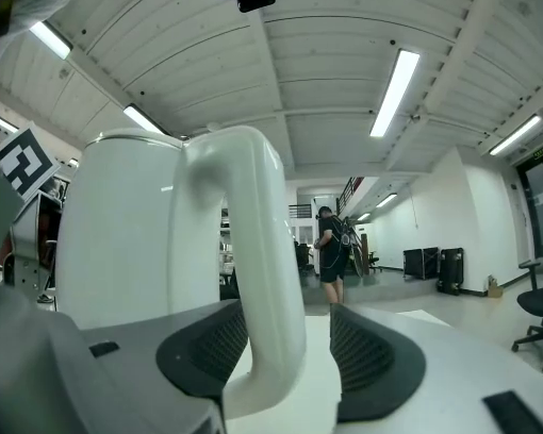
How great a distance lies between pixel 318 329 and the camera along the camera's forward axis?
32.3 cm

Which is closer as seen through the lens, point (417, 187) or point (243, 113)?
point (243, 113)

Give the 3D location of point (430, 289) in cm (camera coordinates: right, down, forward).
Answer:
(306.2, 139.9, 205.9)

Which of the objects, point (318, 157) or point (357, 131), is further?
point (318, 157)

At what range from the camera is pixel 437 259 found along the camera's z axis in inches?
88.22

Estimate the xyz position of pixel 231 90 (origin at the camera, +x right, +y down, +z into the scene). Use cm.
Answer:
(-50.9, -151.1, 167.2)

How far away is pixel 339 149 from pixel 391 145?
94.8 centimetres

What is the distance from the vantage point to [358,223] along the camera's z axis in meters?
4.83

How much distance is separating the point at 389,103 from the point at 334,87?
2.139ft

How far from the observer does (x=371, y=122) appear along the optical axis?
6.275ft

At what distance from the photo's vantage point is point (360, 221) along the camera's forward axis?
4.82 m

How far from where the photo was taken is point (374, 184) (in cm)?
332.7

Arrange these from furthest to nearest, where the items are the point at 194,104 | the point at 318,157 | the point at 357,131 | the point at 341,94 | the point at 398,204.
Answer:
1. the point at 398,204
2. the point at 318,157
3. the point at 357,131
4. the point at 194,104
5. the point at 341,94

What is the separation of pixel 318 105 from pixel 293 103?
13.00 inches

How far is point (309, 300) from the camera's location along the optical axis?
265.7 cm

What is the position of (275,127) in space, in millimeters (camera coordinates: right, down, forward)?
(33, -1351, 2264)

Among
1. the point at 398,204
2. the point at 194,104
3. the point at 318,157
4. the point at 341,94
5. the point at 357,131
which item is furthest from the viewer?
the point at 398,204

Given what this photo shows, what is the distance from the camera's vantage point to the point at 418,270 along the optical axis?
7.905 feet

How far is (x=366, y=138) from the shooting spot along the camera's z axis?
2243 mm

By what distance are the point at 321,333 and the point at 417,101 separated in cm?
270.4

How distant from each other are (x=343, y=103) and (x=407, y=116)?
3.257 ft

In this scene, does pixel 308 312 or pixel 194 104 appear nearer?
pixel 194 104

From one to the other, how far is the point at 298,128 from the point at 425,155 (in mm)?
2569
